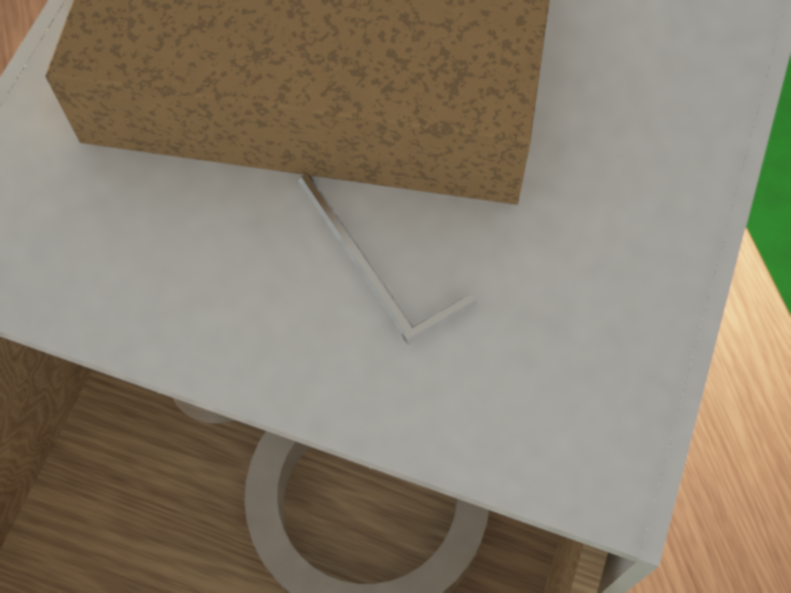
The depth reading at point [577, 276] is 343 mm.
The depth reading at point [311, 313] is 338 mm.
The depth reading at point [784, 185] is 1925 mm.
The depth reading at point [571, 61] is 378 mm.
